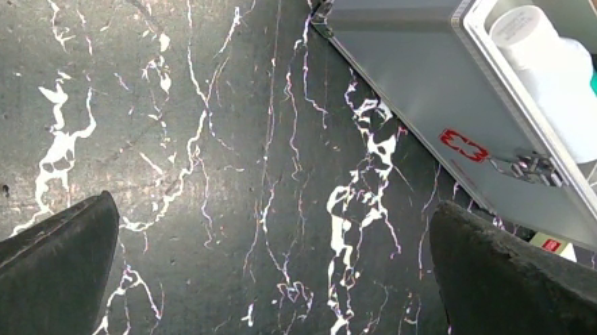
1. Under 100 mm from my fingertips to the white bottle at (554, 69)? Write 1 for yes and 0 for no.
0
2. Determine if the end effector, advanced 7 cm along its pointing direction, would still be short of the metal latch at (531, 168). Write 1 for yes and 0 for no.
1
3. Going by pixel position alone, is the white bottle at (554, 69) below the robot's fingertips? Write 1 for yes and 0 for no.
0
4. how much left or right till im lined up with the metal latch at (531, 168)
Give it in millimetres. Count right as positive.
153
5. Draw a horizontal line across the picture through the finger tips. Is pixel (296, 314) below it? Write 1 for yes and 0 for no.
1
